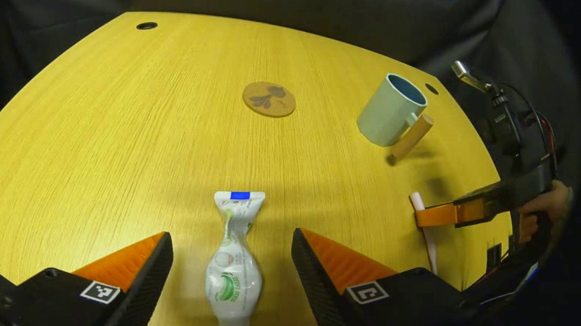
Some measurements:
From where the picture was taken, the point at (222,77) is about 333 mm away.
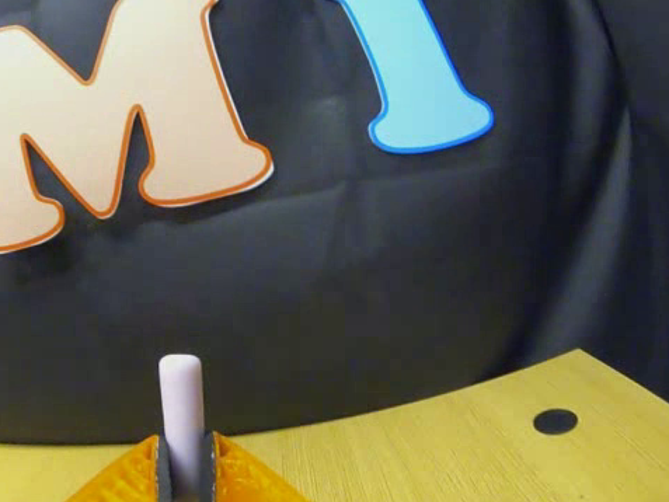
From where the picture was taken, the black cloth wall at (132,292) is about 470 mm away.
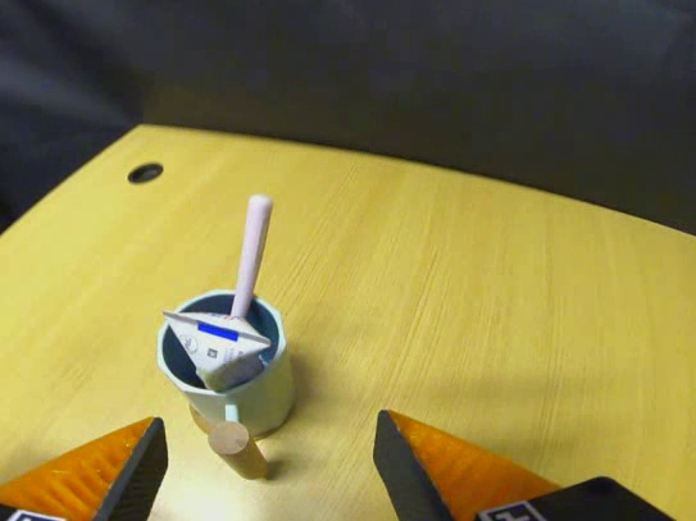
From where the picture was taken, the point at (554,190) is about 532 mm away.
